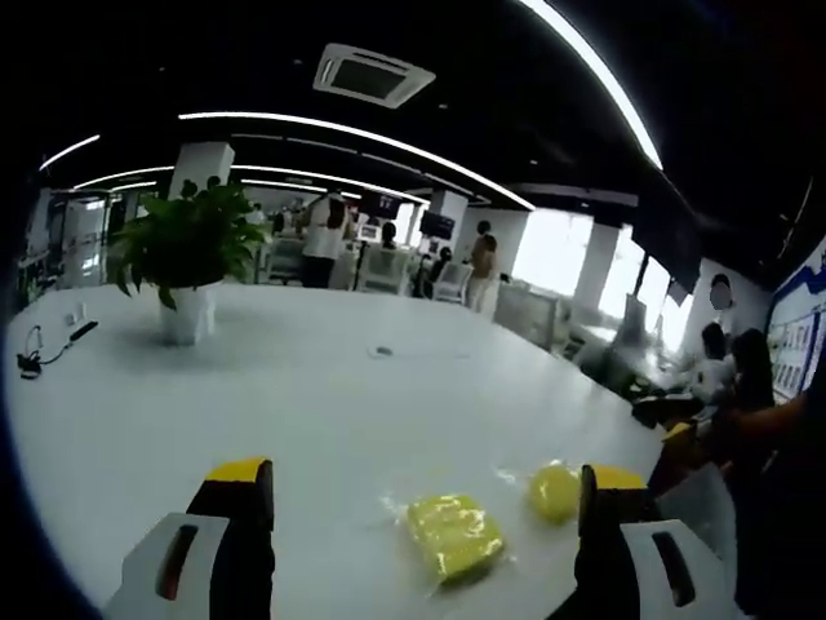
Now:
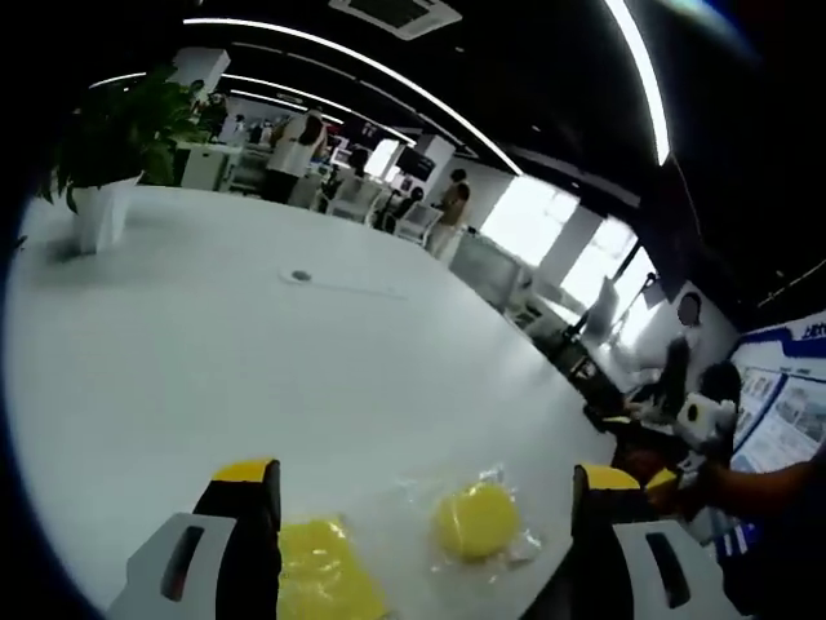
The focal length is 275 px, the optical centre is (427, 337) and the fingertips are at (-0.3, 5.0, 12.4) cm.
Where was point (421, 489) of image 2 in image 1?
[513, 479]
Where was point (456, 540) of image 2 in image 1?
[541, 506]
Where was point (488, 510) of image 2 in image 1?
[563, 481]
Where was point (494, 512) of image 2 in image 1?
[567, 482]
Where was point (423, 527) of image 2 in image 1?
[517, 500]
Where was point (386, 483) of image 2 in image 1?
[489, 476]
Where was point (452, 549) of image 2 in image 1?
[540, 512]
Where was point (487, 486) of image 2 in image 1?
[557, 468]
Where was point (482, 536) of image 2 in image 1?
[559, 500]
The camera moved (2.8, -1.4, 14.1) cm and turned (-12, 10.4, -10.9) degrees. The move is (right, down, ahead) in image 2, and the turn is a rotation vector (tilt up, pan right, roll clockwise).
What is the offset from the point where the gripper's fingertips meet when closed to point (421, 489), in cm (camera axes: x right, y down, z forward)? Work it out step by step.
Same point in image 1: (513, 479)
Lens distortion: too large to triangulate
Depth ≈ 24.3 cm
Right of the camera ≈ -0.6 cm
Down from the camera ≈ 15.1 cm
Offset = (right, down, depth) - fingertips = (-0.6, 15.1, 24.3) - (-0.3, 5.0, 12.4) = (-0.3, 10.1, 11.9) cm
Would the fingertips close on that exact spot? no
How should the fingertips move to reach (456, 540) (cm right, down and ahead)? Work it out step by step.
Same point in image 1: (541, 506)
Lens distortion: significant, but it mostly cancels in the depth
Corrected for the turn = (541, 506) rotated by (12, -10.4, 10.9) degrees = (454, 441)
Shift in y = 441 - 540 = -99 px
Pixels from centre = 441 - 337 = 104 px
Depth = (focal length × move down - pixels from centre × move ahead) / shift = (275 × (-1.4) - 104 × 14.1) / (-99) = (-385 - 1466.4) / (-99) = -1851.4 / (-99) = 18.7 cm
Right of the camera ≈ 2.5 cm
Down from the camera ≈ 17.3 cm
Offset = (right, down, depth) - fingertips = (2.5, 17.3, 18.7) - (-0.3, 5.0, 12.4) = (2.8, 12.3, 6.3) cm
Would the fingertips close on that exact spot? no
